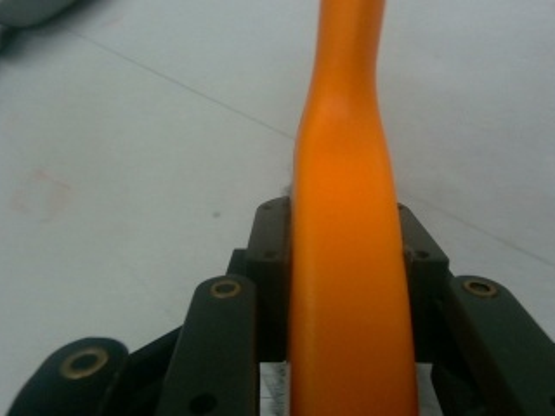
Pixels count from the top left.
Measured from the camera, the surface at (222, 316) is 0.065 m away.
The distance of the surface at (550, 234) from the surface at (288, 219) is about 0.083 m.
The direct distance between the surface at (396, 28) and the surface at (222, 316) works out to 0.158 m.
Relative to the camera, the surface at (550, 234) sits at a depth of 0.112 m.
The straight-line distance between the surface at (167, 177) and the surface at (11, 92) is 0.197 m.
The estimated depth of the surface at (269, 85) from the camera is 0.186 m.
